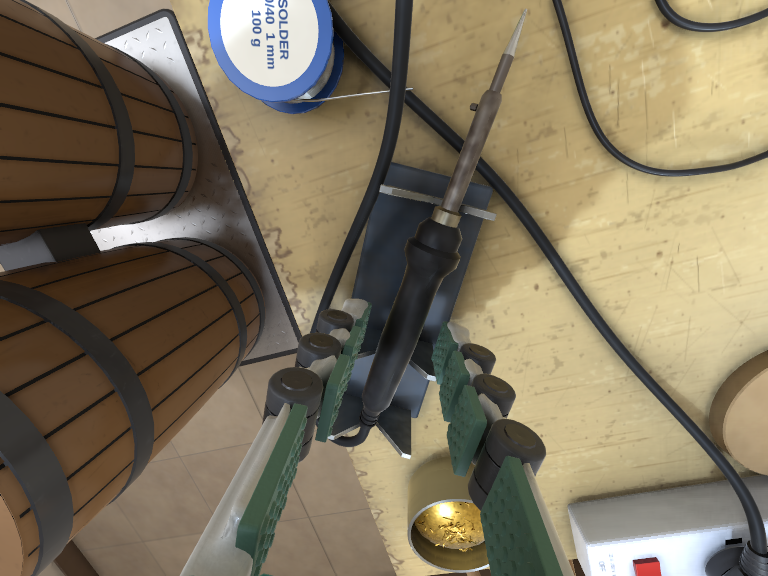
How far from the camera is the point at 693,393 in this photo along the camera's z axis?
199 mm

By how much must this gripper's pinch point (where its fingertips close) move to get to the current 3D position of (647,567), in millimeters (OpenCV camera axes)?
(156, 146, 54)

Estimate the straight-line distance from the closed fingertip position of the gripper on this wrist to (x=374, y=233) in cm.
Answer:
6.6

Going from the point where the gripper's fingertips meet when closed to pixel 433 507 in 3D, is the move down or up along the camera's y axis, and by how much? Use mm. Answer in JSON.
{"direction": "down", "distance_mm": 113}

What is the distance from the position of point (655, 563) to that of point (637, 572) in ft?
0.04

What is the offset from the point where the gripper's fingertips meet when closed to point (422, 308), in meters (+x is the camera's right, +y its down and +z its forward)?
(0.010, -0.018, 0.002)

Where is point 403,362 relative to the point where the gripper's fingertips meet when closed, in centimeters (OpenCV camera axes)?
(0.2, 0.9, 1.4)

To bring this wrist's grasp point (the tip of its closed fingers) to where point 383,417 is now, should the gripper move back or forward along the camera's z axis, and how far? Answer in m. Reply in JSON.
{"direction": "forward", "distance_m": 0.050}

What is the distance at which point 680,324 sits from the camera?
18.7 centimetres

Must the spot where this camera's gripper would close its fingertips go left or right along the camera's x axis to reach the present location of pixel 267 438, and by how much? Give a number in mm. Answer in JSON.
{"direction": "left", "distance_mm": 34}

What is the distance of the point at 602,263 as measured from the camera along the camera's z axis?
180 mm

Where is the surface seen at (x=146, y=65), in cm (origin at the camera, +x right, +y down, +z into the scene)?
(-52.2, -48.9, 71.0)

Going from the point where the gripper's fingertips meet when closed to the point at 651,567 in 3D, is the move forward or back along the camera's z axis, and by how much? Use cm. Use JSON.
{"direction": "forward", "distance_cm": 5.4}

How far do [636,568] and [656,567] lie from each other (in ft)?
0.04

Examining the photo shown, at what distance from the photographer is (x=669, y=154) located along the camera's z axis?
0.529 feet

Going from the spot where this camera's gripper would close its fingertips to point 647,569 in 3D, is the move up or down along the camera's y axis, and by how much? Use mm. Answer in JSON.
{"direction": "down", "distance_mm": 148}

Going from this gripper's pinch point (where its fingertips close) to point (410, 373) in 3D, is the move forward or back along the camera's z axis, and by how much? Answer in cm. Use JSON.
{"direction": "forward", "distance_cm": 5.5}

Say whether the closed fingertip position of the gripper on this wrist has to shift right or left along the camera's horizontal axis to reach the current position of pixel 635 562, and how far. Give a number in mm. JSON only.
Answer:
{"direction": "right", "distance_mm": 149}

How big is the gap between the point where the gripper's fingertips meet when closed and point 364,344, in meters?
0.03
